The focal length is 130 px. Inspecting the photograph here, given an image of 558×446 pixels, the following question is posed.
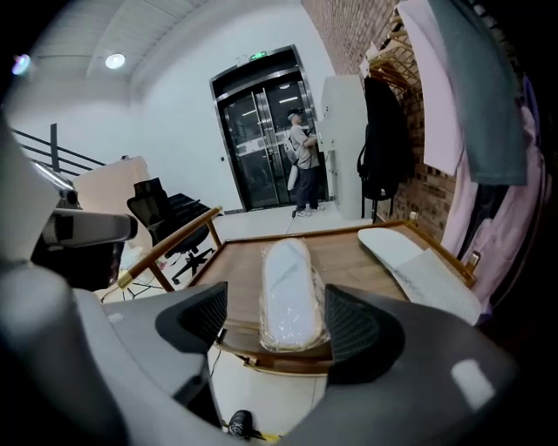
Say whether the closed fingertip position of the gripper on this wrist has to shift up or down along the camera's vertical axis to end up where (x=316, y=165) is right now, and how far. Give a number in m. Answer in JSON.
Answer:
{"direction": "up", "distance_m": 0.860}

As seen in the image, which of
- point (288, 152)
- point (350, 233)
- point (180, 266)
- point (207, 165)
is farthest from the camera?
point (207, 165)

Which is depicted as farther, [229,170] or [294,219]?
[229,170]

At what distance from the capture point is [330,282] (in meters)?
0.239

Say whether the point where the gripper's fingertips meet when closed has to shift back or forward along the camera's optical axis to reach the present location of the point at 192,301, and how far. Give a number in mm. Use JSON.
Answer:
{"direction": "back", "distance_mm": 51}

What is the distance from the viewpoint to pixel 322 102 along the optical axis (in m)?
1.595

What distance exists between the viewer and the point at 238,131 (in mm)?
2513

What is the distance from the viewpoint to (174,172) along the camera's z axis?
3.016m

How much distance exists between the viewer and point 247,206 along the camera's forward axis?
10.333 ft

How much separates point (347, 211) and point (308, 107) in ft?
6.901

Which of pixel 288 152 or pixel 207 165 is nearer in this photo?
pixel 288 152

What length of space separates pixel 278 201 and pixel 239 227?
1088 millimetres

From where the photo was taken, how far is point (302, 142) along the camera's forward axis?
166.0 centimetres

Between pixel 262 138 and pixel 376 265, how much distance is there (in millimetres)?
2923

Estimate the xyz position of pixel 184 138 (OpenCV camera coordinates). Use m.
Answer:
(-2.325, -2.003, 2.577)

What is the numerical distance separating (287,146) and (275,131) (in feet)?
2.816

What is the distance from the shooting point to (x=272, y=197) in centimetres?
299.5

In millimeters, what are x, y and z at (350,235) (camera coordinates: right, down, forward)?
(210, 48, 355)

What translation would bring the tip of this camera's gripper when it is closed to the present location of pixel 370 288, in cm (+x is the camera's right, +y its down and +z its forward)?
(17.8, 7.5, 9.0)

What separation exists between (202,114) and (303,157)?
258.6cm

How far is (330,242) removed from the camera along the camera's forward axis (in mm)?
352

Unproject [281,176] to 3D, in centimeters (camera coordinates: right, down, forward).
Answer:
(7.0, -92.2, 274.9)

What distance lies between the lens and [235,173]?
280.8cm

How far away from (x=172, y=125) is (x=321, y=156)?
376.4 centimetres

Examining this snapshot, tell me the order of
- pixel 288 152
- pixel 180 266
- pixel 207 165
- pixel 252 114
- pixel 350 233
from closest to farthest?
pixel 350 233 → pixel 180 266 → pixel 288 152 → pixel 252 114 → pixel 207 165

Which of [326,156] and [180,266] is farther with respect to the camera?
[326,156]

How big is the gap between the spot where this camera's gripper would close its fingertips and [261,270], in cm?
21.9
